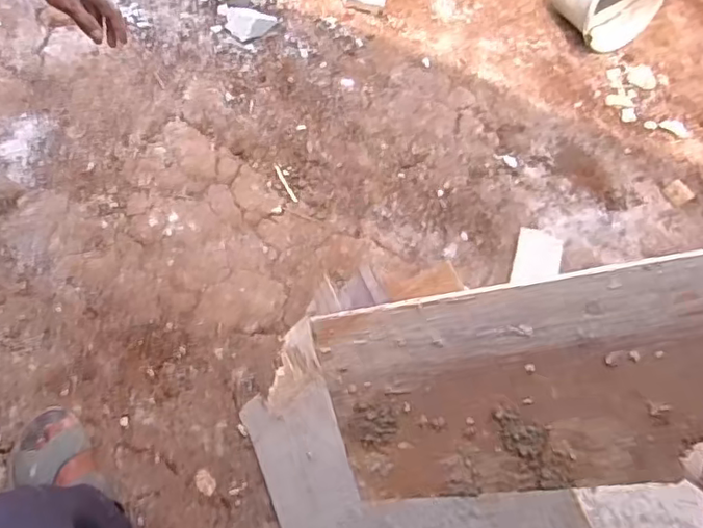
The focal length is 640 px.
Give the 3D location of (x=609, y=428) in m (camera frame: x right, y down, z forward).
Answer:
(0.160, 0.101, 0.431)

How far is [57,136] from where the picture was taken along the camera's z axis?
46.01 inches

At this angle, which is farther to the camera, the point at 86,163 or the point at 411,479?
the point at 86,163

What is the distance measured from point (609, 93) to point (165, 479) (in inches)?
60.58

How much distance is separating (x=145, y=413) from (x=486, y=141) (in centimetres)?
95.9

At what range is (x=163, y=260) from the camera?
1075 mm

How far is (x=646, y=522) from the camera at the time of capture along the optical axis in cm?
97.4

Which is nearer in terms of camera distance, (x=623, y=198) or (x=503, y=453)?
(x=503, y=453)

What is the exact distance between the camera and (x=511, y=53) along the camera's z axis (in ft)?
5.740

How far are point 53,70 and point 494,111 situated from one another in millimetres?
1008

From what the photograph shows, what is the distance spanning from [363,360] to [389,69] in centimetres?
119.9

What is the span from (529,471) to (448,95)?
1208mm

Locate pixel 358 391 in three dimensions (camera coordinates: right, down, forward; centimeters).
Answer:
(0.3, 8.8, 46.5)

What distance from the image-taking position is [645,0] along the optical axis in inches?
69.53

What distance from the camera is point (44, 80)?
3.996 feet

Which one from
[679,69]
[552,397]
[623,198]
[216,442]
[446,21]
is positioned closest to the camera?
[552,397]

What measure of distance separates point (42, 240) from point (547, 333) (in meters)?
0.906

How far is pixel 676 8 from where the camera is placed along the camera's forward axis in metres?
2.157

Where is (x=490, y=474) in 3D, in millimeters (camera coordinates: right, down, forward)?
(92, 140, 459)

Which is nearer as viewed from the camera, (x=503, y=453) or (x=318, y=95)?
(x=503, y=453)

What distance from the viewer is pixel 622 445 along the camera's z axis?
43.2 centimetres

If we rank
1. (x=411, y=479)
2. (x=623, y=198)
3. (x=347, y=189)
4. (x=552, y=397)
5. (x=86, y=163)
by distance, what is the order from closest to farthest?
(x=552, y=397), (x=411, y=479), (x=86, y=163), (x=347, y=189), (x=623, y=198)

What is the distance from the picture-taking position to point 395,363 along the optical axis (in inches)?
17.85
